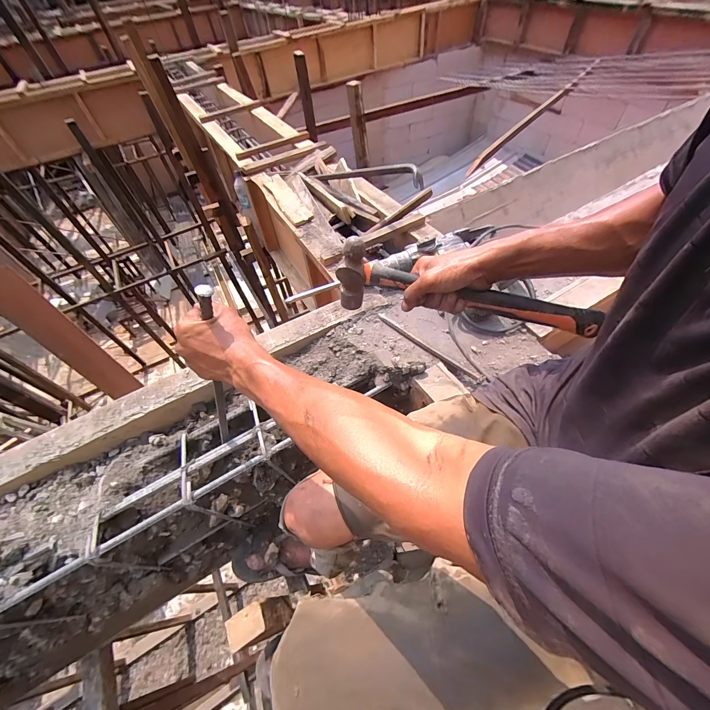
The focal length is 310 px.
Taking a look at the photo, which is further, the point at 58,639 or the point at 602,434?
the point at 58,639

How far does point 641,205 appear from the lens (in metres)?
0.34

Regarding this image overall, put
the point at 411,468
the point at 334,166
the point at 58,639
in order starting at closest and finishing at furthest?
the point at 411,468 < the point at 58,639 < the point at 334,166

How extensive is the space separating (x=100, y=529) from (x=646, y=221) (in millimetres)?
891

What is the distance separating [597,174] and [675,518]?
158.0cm

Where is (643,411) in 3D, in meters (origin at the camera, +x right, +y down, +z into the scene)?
(0.191, 0.037, 0.204)

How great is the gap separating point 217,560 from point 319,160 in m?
1.31

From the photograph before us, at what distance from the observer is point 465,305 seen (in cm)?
43.3

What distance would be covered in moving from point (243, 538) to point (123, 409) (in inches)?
16.71

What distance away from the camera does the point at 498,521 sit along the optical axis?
14.2cm

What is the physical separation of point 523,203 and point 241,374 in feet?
4.03

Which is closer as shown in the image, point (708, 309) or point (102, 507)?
point (708, 309)

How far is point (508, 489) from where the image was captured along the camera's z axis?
0.15 metres

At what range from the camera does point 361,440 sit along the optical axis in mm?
217

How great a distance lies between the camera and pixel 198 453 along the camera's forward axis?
61.6 centimetres

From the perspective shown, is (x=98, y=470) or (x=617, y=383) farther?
(x=98, y=470)

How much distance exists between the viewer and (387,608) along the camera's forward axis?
339mm

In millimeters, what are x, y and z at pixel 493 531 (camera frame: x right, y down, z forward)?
(64, 82, 143)

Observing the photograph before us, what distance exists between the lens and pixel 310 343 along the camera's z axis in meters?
0.68

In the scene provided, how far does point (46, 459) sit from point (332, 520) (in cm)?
53.7

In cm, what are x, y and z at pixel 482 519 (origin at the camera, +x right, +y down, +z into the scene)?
(6.2, 7.9, 14.8)

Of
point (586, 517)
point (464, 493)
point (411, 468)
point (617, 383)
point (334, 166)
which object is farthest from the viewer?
point (334, 166)

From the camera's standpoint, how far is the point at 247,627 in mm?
530
